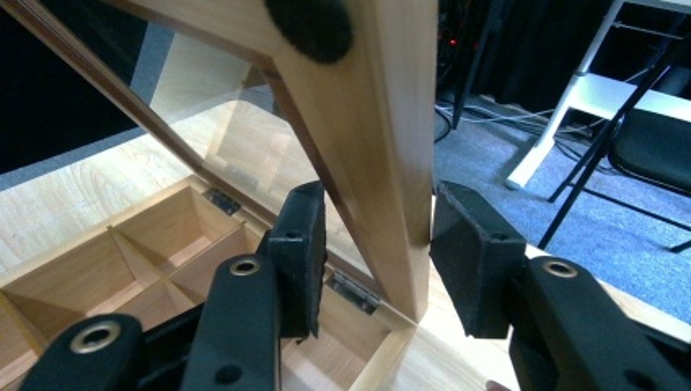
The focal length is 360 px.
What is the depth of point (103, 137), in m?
1.284
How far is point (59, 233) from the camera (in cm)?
34.4
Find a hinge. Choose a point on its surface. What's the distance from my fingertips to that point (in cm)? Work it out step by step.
Where the fingertips would meet: pixel (373, 215), depth ≈ 11.2 cm
Hinge: pixel (351, 290), depth ≈ 23.7 cm
Ahead = object depth - fingertip depth = 23.7 - 11.2 = 12.5 cm
Right of the fingertips ≈ -0.5 cm
Down from the fingertips ≈ 5.8 cm
Total distance = √(ahead² + right² + down²) = √(12.5² + (-0.5)² + 5.8²) = 13.8 cm
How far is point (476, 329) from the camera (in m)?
0.080
